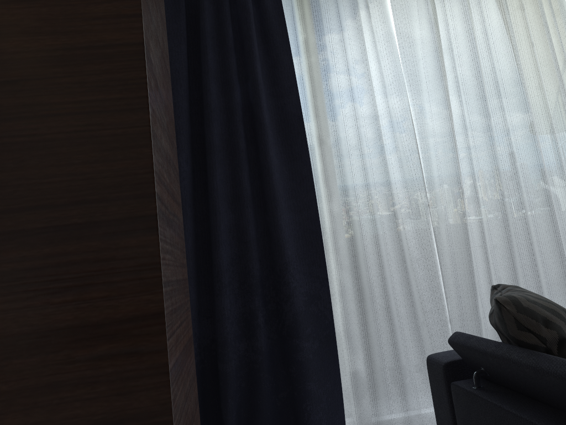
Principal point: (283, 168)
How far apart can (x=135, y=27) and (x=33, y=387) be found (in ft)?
1.80

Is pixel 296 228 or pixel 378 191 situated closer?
pixel 296 228

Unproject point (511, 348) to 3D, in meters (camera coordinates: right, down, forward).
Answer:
(0.65, 0.51, 1.40)

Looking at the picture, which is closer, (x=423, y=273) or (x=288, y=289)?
(x=288, y=289)

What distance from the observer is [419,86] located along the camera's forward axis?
106 inches

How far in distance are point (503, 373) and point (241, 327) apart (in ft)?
3.92

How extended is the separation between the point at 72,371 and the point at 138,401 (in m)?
0.10

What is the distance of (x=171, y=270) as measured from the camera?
83 centimetres

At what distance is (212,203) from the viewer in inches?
91.6

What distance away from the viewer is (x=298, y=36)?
268cm

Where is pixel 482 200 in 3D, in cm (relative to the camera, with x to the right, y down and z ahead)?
(108, 17, 264)

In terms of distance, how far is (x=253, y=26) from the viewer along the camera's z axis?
256 centimetres

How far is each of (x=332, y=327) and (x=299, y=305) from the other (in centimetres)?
20

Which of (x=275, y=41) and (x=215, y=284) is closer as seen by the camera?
(x=215, y=284)

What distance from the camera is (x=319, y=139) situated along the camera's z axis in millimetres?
2619

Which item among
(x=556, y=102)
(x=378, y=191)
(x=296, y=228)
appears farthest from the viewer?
(x=556, y=102)

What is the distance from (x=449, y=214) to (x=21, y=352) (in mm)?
2282

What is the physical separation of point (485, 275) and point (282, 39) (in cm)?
162

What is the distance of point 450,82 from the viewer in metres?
2.75

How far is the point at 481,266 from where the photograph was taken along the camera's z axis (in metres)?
2.54

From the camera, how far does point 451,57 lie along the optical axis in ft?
9.01

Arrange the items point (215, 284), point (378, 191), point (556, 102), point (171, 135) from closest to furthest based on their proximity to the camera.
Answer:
point (171, 135) < point (215, 284) < point (378, 191) < point (556, 102)

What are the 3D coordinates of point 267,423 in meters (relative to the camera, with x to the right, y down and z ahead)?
(-0.07, 1.15, 2.20)
